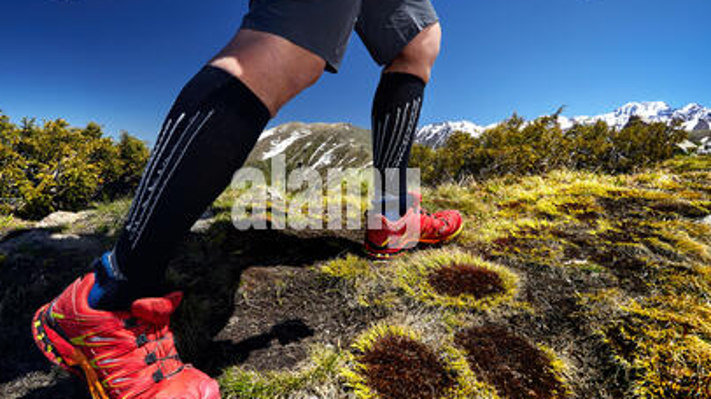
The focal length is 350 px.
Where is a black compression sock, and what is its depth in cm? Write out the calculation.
Pixel: (188, 168)
Edge pixels: (126, 277), (237, 79)
Apparent size = √((237 - 126)² + (277 - 79)²) = 227 px
Real size ≈ 28.9 cm
Depth = focal length · real size / apparent size = 350 · 28.9 / 227 = 44.6 cm
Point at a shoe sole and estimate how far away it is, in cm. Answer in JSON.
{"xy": [95, 384], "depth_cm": 49.2}
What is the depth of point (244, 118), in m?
0.451
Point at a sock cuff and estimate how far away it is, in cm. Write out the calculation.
Pixel: (235, 93)
Edge pixels: (204, 67), (268, 119)
Apparent size = √((268 - 204)² + (119 - 67)²) = 82 px
Real size ≈ 10.7 cm
Depth = focal length · real size / apparent size = 350 · 10.7 / 82 = 45.7 cm
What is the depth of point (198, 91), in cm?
44.3
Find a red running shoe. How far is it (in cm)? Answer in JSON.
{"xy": [126, 361], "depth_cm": 49.3}
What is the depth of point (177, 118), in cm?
44.4
